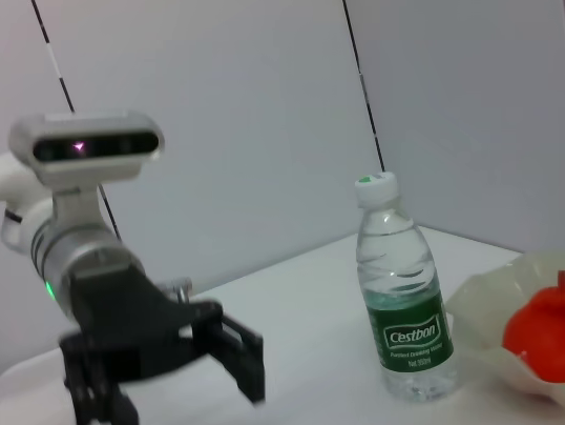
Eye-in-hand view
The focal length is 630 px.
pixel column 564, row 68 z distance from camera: 60 cm
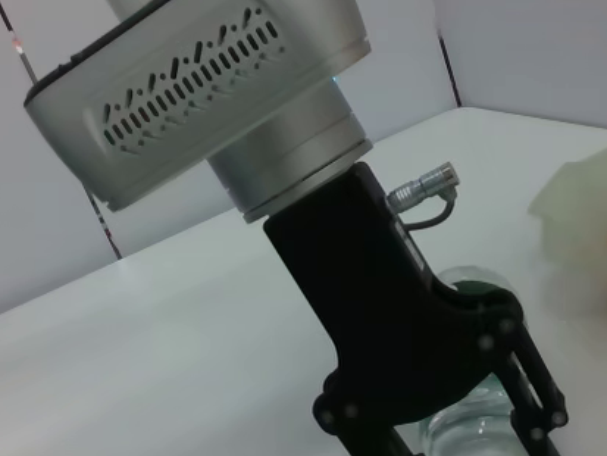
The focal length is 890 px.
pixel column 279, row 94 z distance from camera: 28 cm
